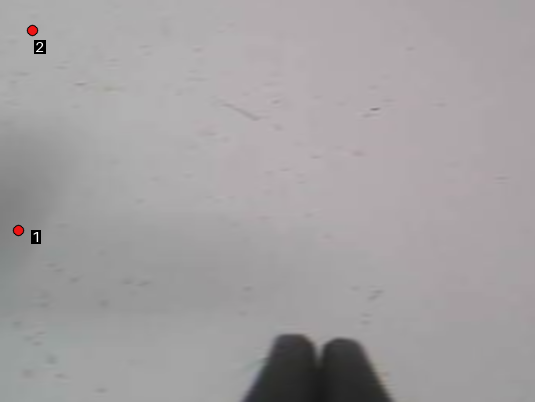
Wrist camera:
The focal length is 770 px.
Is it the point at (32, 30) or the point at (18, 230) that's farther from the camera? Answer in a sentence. Out of the point at (32, 30) and the point at (18, 230), the one further from the camera is the point at (32, 30).
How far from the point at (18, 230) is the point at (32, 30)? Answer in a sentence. The 3D distance between the point at (32, 30) and the point at (18, 230) comes to 253 mm.
